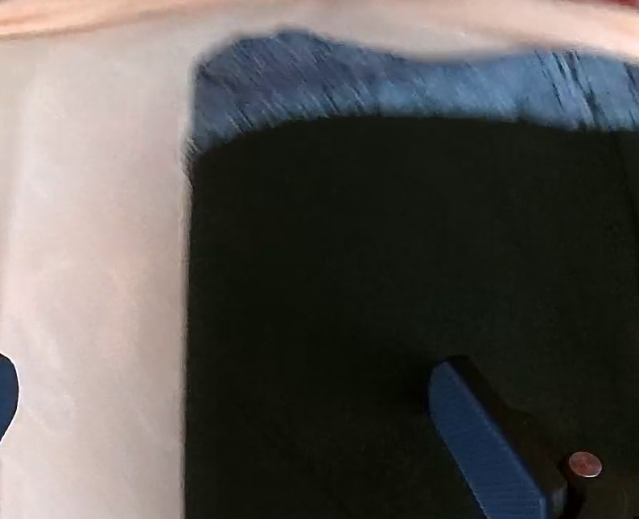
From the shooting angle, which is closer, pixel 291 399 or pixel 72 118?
pixel 291 399

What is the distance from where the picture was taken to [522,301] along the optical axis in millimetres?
141

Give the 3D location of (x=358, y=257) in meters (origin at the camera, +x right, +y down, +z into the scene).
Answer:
(0.011, -0.001, 0.137)

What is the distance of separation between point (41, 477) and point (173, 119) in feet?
0.561

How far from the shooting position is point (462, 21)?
8.91 inches

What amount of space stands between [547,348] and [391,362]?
0.171 ft

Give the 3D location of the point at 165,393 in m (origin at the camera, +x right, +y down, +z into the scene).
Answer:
(-0.060, 0.055, 0.187)

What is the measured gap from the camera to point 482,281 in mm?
139

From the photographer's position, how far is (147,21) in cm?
21.6

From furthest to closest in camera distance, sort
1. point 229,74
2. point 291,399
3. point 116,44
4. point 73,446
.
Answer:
1. point 116,44
2. point 73,446
3. point 229,74
4. point 291,399

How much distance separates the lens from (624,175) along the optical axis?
6.29 inches

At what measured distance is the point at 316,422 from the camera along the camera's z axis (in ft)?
0.423

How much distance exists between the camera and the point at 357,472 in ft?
0.408

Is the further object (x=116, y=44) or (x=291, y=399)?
(x=116, y=44)

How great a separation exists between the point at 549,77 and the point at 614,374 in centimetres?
10.4

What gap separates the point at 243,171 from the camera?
0.145 m

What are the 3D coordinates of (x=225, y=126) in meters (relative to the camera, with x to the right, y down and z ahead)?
(-0.029, -0.042, 0.152)

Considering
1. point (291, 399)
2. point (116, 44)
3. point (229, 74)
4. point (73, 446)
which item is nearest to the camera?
point (291, 399)

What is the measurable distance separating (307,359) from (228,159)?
2.55 inches

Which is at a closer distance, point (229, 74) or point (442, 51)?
point (229, 74)

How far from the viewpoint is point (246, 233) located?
13.9 cm

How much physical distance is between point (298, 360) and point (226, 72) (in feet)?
0.316

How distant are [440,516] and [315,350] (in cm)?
5.9
